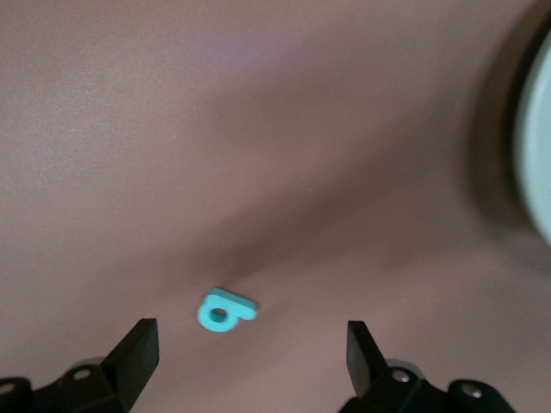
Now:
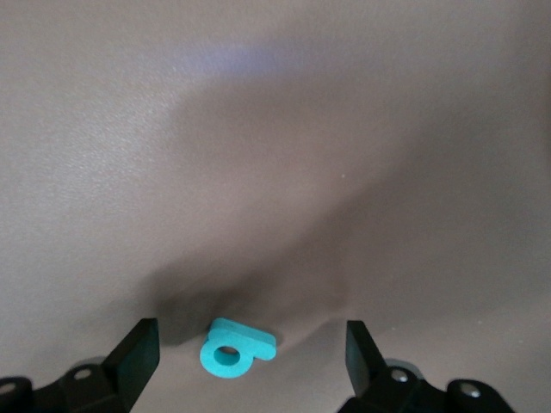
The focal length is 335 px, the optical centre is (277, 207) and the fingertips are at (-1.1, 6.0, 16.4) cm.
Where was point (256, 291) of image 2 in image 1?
[247, 261]
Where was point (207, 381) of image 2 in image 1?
[202, 332]
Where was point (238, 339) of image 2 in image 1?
[227, 303]
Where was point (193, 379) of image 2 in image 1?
[190, 331]
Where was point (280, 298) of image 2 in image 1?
[265, 269]
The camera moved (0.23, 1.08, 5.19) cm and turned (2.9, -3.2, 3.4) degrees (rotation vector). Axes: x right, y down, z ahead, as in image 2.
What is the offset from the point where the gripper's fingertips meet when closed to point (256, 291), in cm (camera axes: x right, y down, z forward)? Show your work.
In image 1: (247, 261)
Lens distortion: small, but there's too little parallax to triangulate reliably
Estimated depth: about 15.0 cm
Right of the camera = (x - centre x) * depth / focal length = (256 - 277) * 15.0 / 335 = -0.9 cm
Down from the camera = (y - centre y) * depth / focal length = (291 - 207) * 15.0 / 335 = 3.8 cm
From the fingertips = (right, down, depth) - fingertips = (-0.9, 3.8, 15.0) - (-1.1, 6.0, 16.4) = (0.2, -2.2, -1.4) cm
Would the fingertips close on that exact spot? no
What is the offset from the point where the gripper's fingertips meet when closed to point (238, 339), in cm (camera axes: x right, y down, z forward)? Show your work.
In image 1: (227, 303)
Lens distortion: small
With the camera's turn undone = (227, 303) rotated by (-2.9, 3.2, -3.4) degrees = (252, 323)
Parallax in y = 323 - 339 = -16 px
Pixels from centre = 323 - 207 = 116 px
Depth = (focal length * move down - pixels from centre * move ahead) / parallax = (335 * 1.08 - 116 * 5.19) / (-16) = (361.8 - 602.04) / (-16) = -240.24 / (-16) = 15.0 cm
Right of the camera = (x - centre x) * depth / focal length = (238 - 277) * 15.0 / 335 = -1.7 cm
Down from the camera = (y - centre y) * depth / focal length = (339 - 207) * 15.0 / 335 = 5.9 cm
From the fingertips = (right, down, depth) - fingertips = (-1.7, 5.9, 15.0) - (-1.1, 6.0, 16.4) = (-0.6, -0.1, -1.4) cm
Would the fingertips close on that exact spot? yes
